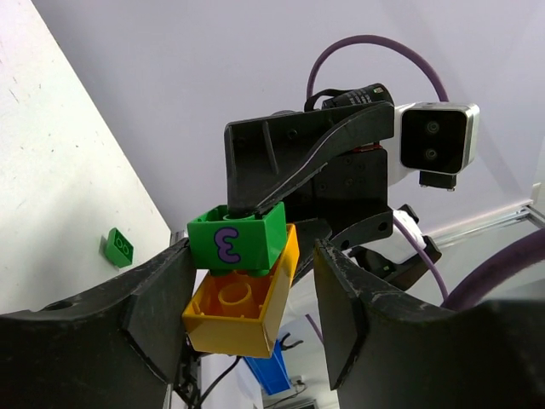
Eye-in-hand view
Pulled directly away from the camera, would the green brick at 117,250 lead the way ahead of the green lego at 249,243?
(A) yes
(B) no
A
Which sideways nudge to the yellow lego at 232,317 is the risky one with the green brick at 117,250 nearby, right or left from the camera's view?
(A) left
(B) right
A
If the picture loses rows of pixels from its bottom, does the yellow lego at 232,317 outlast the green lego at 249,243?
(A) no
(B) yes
A
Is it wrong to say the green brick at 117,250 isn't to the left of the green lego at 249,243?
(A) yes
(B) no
A
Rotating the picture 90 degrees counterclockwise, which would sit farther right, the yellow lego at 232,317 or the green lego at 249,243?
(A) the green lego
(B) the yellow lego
B
